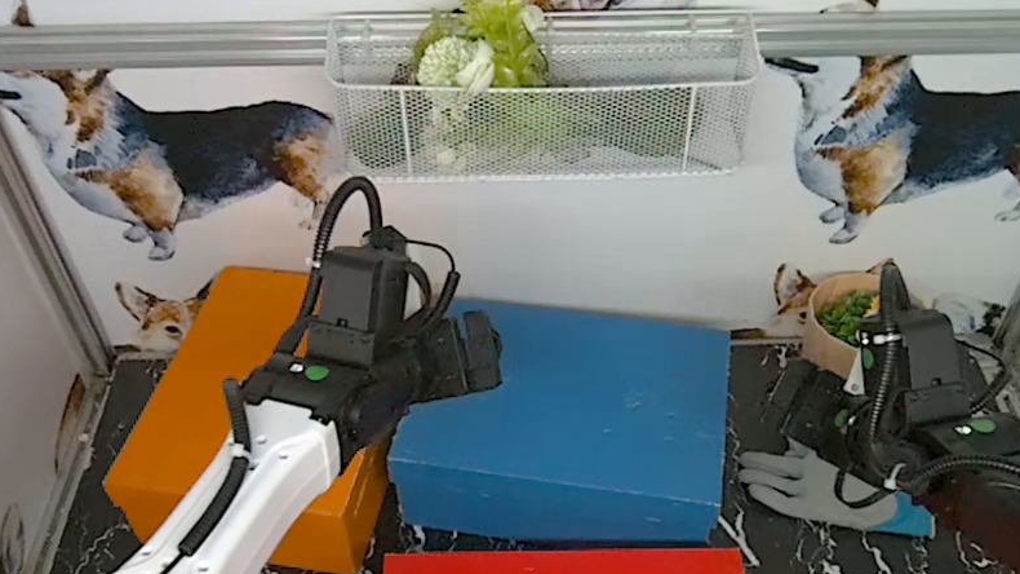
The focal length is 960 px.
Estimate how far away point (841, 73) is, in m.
1.011
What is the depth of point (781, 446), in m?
1.122
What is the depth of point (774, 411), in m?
0.828
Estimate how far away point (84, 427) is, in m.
1.227
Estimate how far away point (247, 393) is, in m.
0.624
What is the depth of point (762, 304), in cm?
125.1
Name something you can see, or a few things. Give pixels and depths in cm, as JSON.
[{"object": "green artificial fern plant", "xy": [491, 40], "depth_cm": 84.0}]
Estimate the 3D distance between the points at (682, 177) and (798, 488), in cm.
36.4
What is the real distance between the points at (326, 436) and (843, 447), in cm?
41.6
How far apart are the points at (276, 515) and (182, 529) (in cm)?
5.9
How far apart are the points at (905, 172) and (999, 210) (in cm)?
13.6
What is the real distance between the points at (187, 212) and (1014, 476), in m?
0.915
